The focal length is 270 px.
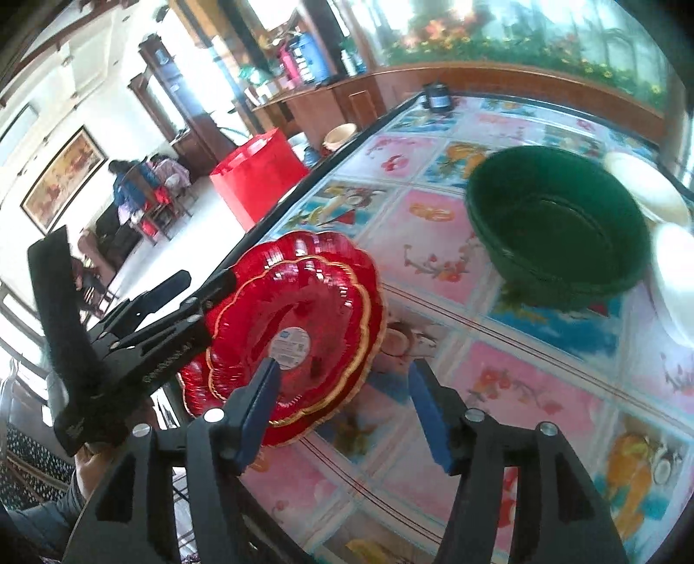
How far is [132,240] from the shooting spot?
9.941ft

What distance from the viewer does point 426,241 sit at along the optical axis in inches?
9.98

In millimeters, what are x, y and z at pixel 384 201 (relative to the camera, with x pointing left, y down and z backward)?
(-49, -113, -312)

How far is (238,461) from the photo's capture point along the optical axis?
60mm

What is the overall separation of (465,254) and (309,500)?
0.244m

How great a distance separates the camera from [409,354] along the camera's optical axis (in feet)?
0.648

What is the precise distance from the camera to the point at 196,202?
2.925m

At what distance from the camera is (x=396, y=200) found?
11.98 inches

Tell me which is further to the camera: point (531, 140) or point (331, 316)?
point (531, 140)

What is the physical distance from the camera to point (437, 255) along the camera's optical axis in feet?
0.785

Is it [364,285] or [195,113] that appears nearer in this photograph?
[364,285]

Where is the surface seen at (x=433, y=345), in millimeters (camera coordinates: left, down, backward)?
(-68, 39, -194)

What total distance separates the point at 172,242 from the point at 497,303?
3.119 meters

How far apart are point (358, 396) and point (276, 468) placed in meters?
0.090

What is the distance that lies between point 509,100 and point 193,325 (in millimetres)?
662

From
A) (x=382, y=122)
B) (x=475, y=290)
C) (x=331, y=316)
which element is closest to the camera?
(x=475, y=290)

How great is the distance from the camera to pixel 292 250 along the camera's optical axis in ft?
0.857

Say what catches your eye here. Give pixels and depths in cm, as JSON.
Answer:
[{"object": "dark green bowl", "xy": [560, 226], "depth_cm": 19.6}, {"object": "larger red plate", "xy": [347, 256], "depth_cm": 22.2}]
